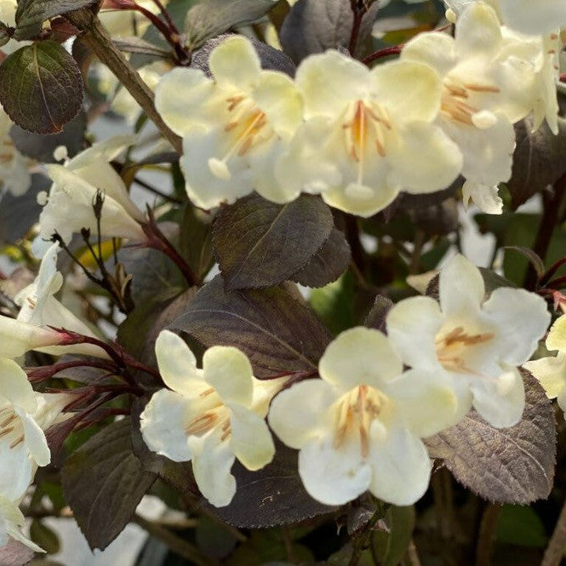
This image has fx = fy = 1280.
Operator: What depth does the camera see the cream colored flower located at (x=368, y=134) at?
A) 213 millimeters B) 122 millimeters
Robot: A
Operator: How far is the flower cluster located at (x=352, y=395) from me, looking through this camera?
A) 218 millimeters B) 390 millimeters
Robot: A
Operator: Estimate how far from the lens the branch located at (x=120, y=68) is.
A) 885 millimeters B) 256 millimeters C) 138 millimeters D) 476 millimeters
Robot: B
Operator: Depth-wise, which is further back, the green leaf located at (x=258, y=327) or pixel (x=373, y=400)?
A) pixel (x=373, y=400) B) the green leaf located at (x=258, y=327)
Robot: B
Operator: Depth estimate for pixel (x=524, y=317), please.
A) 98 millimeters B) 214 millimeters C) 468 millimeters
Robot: B
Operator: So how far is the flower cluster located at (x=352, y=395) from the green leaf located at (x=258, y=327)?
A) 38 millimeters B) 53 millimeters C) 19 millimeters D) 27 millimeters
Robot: A
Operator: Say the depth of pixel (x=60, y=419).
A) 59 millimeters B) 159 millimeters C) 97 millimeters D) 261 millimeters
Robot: D
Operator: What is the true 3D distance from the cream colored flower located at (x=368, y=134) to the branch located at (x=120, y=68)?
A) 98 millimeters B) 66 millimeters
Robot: B
